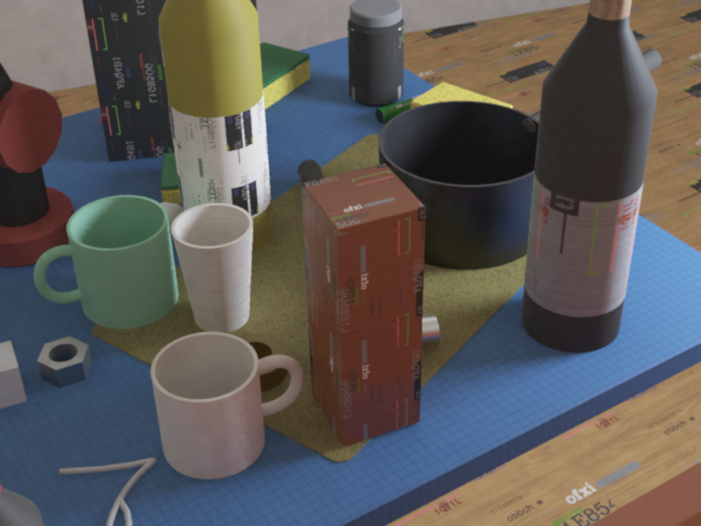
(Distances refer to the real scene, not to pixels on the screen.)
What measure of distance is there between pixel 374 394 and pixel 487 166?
40.1 cm

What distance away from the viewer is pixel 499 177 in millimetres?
1174

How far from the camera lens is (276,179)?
1.21 meters

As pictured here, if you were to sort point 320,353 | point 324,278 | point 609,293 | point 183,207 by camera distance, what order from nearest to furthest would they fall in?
point 324,278 < point 320,353 < point 609,293 < point 183,207

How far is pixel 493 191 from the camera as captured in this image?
1010 mm

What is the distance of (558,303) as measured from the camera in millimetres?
937

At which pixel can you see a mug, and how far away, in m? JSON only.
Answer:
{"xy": [117, 273], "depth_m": 0.962}

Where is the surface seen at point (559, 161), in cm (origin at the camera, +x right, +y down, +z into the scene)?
(16.4, -8.0, 86.5)

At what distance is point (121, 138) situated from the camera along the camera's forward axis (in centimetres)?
122.8

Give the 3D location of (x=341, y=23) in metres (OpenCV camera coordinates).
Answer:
(-0.030, -0.787, 3.642)

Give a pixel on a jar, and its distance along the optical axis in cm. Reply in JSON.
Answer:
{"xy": [376, 52], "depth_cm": 129.2}

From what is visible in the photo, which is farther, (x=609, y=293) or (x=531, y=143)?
(x=531, y=143)

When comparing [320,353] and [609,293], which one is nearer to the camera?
[320,353]

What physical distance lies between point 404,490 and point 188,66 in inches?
16.18

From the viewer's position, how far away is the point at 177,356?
864mm

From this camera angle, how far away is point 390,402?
34.09 inches

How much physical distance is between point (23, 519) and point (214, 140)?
0.44 metres

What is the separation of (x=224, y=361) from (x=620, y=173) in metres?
0.34

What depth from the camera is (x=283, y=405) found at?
0.88 m
